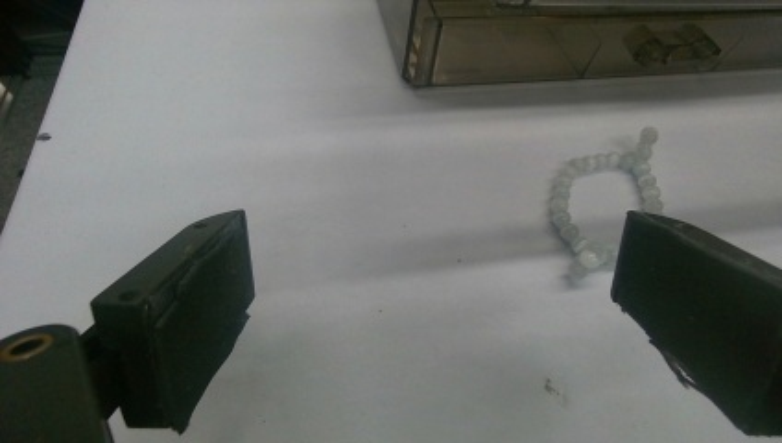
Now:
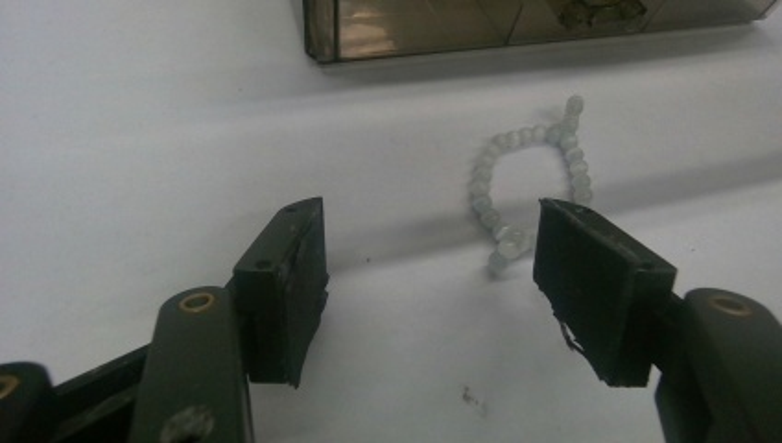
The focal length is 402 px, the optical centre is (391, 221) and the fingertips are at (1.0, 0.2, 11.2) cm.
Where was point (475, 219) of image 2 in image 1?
[554, 232]
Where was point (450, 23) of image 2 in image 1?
[532, 56]
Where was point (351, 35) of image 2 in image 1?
[443, 64]
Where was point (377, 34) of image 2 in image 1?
[464, 63]
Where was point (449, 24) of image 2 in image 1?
[530, 58]
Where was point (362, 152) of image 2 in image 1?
[451, 167]
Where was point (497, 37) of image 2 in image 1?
[572, 71]
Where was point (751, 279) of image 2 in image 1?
out of view
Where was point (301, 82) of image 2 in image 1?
[396, 103]
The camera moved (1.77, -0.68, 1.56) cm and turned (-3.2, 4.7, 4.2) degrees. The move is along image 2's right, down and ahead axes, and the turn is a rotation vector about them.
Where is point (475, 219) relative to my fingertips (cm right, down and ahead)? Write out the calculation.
In image 1: (554, 232)
Lens distortion: small
With the camera's turn undone = (554, 232) rotated by (3.2, -4.7, -4.2) degrees = (516, 199)
Shift in x = 516 - 475 = 41 px
Pixels from centre = 516 - 391 = 125 px
Depth = (focal length · move right - pixels from centre · move ahead) / shift = (402 · 1.77 - 125 · 1.56) / 41 = (711.54 - 195) / 41 = 516.54 / 41 = 12.6 cm
Right of the camera = (x - centre x) · depth / focal length = (475 - 391) · 12.6 / 402 = 2.6 cm
Down from the camera = (y - centre y) · depth / focal length = (219 - 221) · 12.6 / 402 = -0.1 cm
Offset = (right, down, depth) - fingertips = (2.6, -0.1, 12.6) - (1.0, 0.2, 11.2) = (1.6, -0.3, 1.4) cm
If I closed now, would that point be between the fingertips? maybe
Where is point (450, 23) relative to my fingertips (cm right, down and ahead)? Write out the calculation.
In image 1: (532, 56)
Lens distortion: small
With the camera's turn undone = (532, 56) rotated by (3.2, -4.7, -4.2) degrees = (486, 25)
Shift in x = 486 - 450 = 36 px
Pixels from centre = 486 - 391 = 95 px
Depth = (focal length · move right - pixels from centre · move ahead) / shift = (402 · 1.77 - 95 · 1.56) / 36 = (711.54 - 148.2) / 36 = 563.34 / 36 = 15.6 cm
Right of the camera = (x - centre x) · depth / focal length = (450 - 391) · 15.6 / 402 = 2.3 cm
Down from the camera = (y - centre y) · depth / focal length = (23 - 221) · 15.6 / 402 = -7.7 cm
Offset = (right, down, depth) - fingertips = (2.3, -7.7, 15.6) - (1.0, 0.2, 11.2) = (1.3, -7.9, 4.4) cm
If I closed now, would that point be between the fingertips? no
